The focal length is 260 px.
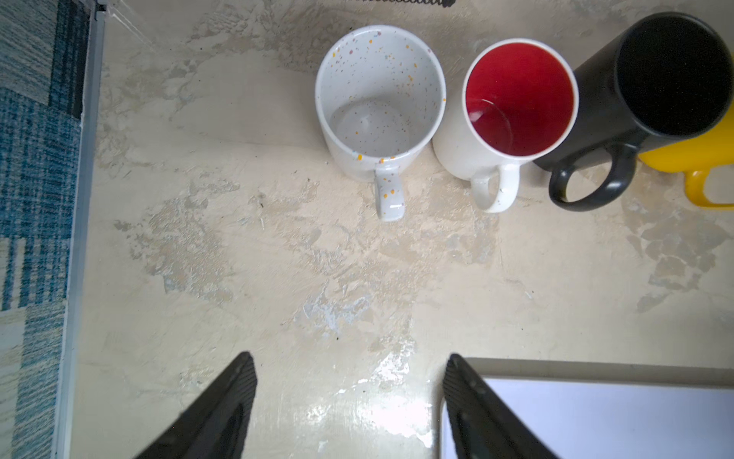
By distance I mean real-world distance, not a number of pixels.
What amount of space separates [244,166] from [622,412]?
0.43 metres

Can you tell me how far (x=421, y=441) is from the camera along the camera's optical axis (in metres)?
0.25

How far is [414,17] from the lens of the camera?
10.88 inches

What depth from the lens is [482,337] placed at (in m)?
0.25

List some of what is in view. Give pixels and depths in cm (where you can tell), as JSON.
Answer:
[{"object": "black mug", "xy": [671, 71]}, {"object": "red-lined mug", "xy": [520, 99], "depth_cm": 23.1}, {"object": "speckled mug", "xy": [379, 103], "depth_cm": 26.2}]

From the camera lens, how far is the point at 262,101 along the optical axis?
0.899 ft

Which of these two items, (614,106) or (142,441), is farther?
(142,441)

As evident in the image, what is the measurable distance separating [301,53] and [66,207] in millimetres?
333

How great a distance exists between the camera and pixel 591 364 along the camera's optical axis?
0.25 metres

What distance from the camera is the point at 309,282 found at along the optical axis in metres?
0.26

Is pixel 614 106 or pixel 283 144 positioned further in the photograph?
pixel 283 144

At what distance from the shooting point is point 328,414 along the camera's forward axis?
253 mm

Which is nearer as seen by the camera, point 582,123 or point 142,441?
point 582,123

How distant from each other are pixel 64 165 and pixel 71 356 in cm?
20.8

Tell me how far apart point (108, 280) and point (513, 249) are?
1.365ft

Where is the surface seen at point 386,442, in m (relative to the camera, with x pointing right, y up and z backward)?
(0.033, -0.201, -0.250)

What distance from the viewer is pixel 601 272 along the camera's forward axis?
0.26 m

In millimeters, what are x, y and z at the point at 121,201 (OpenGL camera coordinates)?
(-243, 20, -271)
